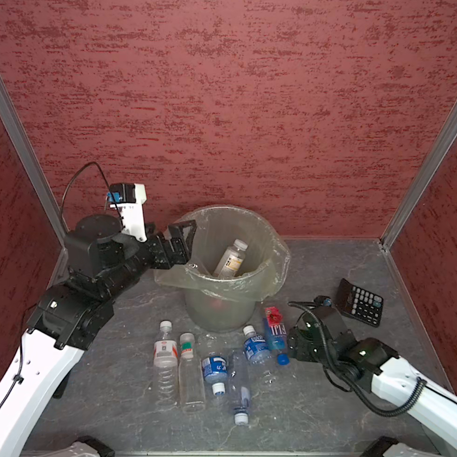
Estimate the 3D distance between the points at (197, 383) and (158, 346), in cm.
14.4
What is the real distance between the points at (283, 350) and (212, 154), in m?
0.603
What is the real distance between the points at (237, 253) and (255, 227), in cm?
10.3
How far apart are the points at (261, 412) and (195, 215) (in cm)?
53.8
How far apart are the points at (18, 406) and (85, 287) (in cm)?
16.0
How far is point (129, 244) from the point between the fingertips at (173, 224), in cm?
12.3
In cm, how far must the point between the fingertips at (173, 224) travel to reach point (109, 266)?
20.2
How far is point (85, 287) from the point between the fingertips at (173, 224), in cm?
22.3
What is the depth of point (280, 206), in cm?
115.5
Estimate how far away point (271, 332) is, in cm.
93.3
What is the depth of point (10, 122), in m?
0.911
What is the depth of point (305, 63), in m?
0.804
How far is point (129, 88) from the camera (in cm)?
85.3
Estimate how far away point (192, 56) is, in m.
0.794
